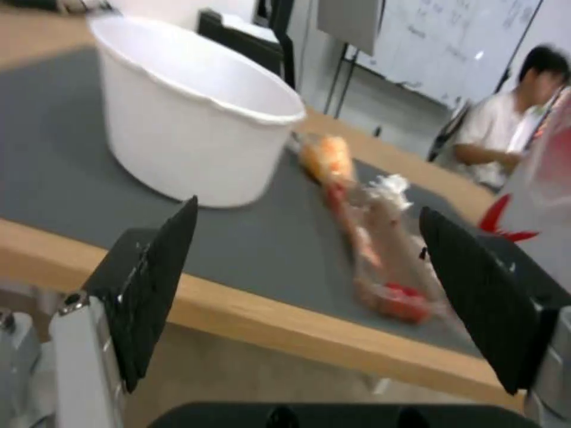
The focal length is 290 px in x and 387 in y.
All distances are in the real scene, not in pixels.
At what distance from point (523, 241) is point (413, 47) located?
2679 mm

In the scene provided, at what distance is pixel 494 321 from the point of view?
0.085 m

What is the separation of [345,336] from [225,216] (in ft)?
0.511

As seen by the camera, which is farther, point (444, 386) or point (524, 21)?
point (524, 21)

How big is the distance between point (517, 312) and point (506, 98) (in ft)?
7.718

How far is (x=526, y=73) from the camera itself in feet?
6.046

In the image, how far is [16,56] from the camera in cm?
39.1

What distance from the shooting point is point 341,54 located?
2704mm

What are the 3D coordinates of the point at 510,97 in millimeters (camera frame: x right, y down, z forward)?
(1482, -583, 1888)

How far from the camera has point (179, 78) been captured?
0.417 metres

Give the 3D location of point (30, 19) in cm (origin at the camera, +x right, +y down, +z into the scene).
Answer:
(-44.8, -25.9, 50.5)

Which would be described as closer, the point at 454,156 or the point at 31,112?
the point at 31,112

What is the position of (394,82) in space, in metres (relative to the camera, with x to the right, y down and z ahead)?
(1.043, -0.959, 2.762)

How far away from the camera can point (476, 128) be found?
1858mm

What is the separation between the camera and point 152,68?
39.5cm

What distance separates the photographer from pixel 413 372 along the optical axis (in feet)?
0.891

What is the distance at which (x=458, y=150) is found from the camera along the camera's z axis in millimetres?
1886

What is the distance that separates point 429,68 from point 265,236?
3010mm

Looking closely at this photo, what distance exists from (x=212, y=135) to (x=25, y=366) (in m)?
0.211

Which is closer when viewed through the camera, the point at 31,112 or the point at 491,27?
the point at 31,112

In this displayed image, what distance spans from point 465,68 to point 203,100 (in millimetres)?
3290

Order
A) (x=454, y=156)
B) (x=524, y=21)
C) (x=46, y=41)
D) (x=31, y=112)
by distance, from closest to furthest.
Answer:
1. (x=31, y=112)
2. (x=46, y=41)
3. (x=454, y=156)
4. (x=524, y=21)

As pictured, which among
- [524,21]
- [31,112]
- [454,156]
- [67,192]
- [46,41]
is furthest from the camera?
[524,21]
